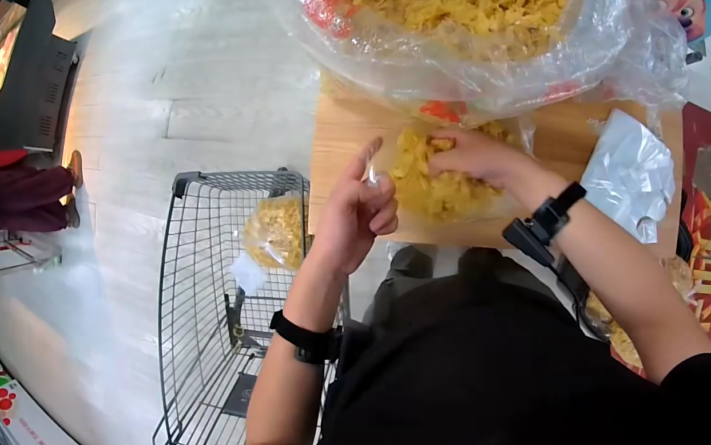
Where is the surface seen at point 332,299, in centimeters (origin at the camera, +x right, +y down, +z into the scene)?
(-2.7, 8.3, 37.7)

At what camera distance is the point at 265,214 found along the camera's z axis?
0.883m

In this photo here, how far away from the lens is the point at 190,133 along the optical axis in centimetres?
156.5

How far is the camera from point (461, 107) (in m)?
0.284

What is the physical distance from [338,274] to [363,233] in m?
0.055

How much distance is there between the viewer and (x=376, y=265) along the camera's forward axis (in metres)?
1.447

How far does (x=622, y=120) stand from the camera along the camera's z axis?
54.1 cm

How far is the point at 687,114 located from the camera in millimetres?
1219

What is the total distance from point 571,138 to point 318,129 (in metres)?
0.496

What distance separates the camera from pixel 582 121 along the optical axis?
56.5 centimetres

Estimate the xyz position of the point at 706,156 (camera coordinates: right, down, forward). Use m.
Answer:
(1.902, -0.392, 1.184)

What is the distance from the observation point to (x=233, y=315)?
110.1 centimetres

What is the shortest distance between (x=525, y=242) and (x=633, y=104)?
0.480 metres

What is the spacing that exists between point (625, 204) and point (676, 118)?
28.1 centimetres

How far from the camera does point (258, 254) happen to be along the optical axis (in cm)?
89.2

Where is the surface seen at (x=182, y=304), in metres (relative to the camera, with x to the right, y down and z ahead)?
(-0.476, 0.210, 0.848)

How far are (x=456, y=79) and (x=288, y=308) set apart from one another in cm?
28.1
